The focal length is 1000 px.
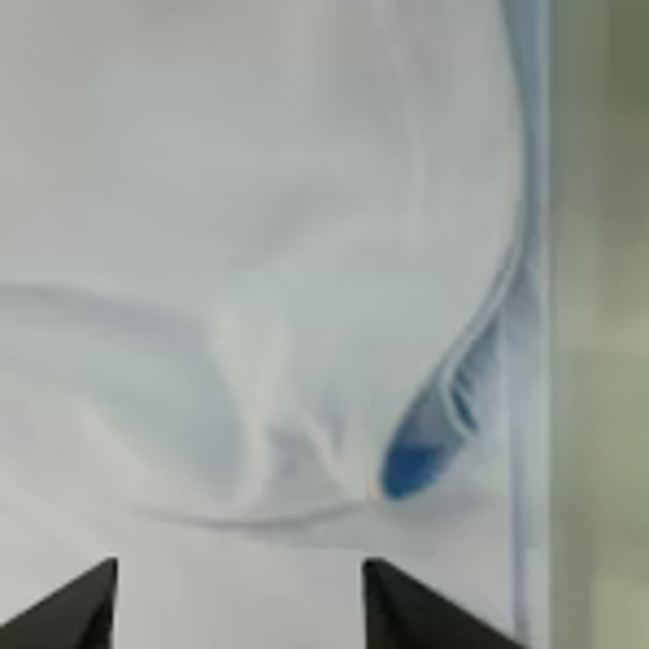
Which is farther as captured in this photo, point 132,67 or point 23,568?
point 23,568

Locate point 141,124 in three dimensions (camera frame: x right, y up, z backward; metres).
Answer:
(-0.038, 0.042, -0.210)

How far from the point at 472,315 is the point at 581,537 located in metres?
0.052

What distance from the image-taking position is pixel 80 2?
0.204 metres

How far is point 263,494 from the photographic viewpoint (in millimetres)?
243

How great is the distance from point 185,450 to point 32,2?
0.363 feet

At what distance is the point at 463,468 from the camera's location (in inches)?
8.27

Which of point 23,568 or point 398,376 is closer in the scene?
point 398,376

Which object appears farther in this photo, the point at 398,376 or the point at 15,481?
the point at 15,481

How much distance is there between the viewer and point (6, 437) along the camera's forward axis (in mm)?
286

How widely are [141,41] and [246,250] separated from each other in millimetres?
47

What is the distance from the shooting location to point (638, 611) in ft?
0.674

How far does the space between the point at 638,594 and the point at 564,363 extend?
0.174ft

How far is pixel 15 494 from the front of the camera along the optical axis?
0.971 feet

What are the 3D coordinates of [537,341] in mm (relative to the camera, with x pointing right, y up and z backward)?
(39, -3, -188)

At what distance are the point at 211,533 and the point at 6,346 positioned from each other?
0.076 meters

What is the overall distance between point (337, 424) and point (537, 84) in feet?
0.284

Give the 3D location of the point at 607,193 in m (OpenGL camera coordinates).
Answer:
(0.045, 0.021, -0.168)

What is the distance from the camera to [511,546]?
0.213 m

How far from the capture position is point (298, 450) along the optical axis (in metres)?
0.231

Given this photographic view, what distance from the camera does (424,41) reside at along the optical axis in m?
0.173
